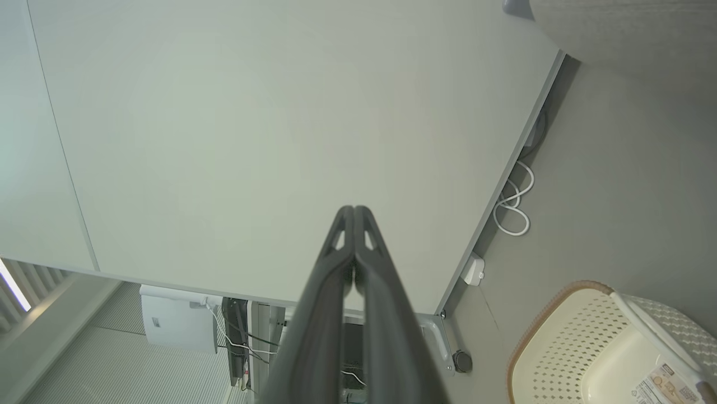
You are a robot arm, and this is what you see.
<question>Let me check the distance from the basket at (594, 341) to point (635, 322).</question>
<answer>199 millimeters</answer>
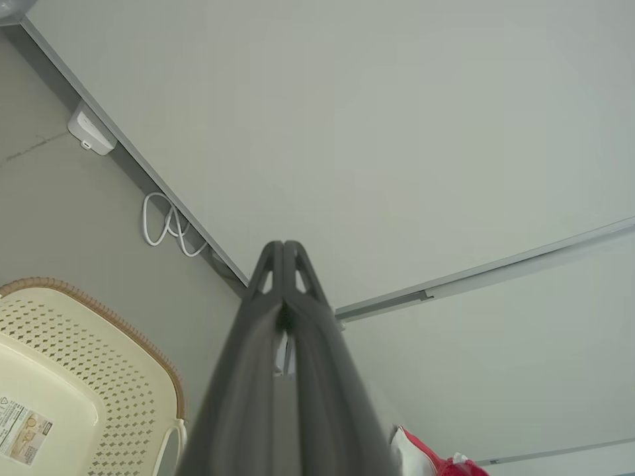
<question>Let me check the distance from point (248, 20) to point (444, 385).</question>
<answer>1203 millimeters</answer>
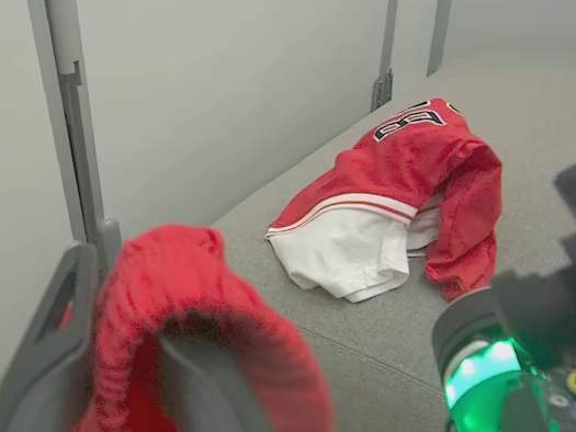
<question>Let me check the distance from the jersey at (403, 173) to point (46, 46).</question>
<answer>454 millimeters</answer>
